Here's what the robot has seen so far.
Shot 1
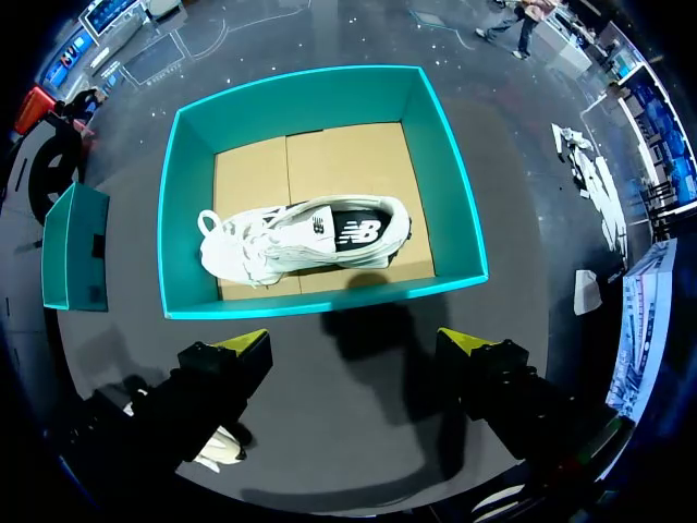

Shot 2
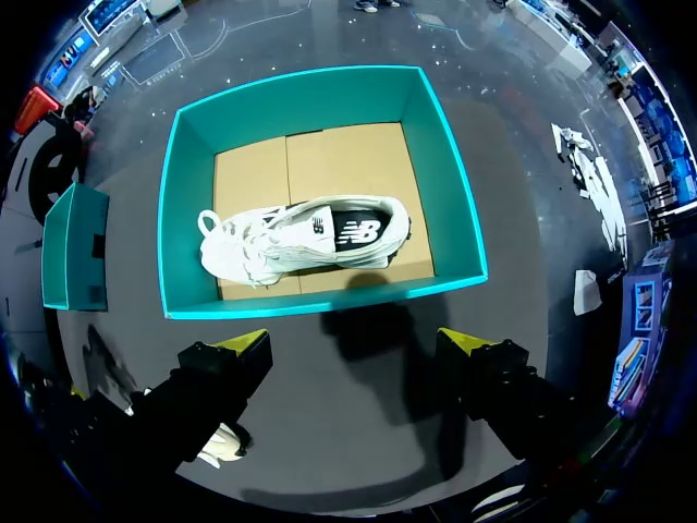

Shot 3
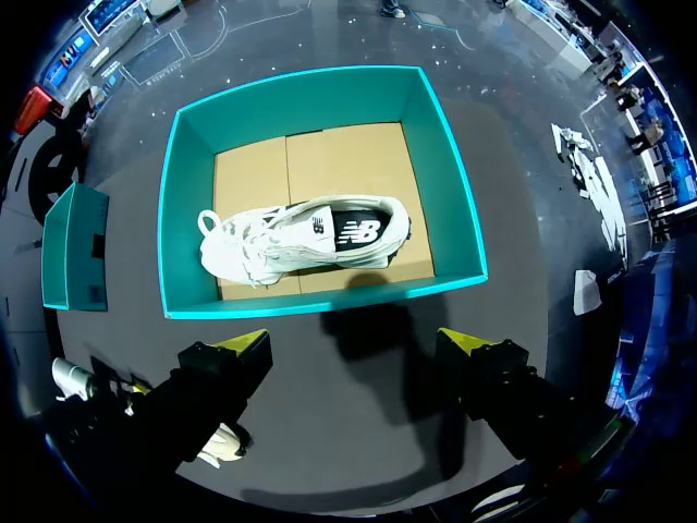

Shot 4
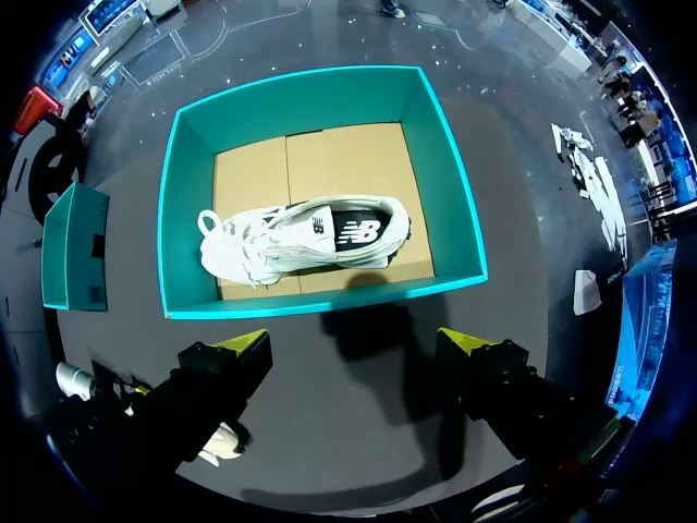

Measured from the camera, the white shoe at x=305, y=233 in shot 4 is 25 cm away.
